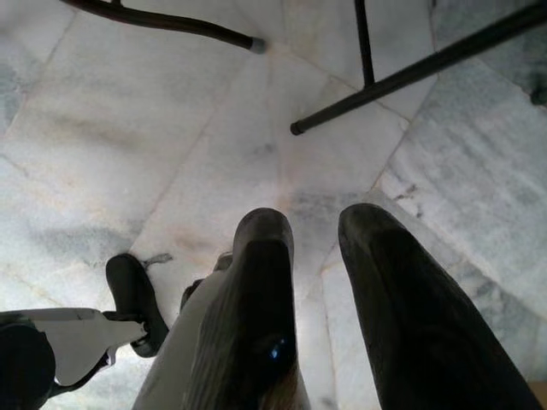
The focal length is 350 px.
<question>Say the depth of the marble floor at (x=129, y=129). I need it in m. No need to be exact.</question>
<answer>0.64 m</answer>
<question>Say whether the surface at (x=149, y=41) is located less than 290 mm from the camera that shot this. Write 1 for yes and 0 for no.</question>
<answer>0</answer>
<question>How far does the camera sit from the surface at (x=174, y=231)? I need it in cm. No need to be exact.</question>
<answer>65 cm</answer>
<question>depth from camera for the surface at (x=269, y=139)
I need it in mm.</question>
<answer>640 mm</answer>
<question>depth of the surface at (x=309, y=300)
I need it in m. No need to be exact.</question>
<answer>0.65 m</answer>
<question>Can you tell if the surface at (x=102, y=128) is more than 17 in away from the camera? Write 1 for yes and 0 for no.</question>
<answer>1</answer>
